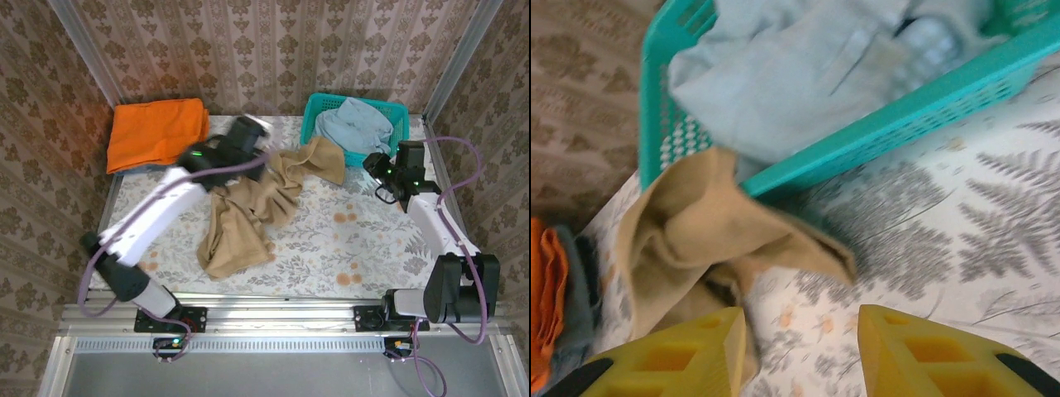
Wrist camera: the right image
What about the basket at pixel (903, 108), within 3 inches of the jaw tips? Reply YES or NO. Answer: NO
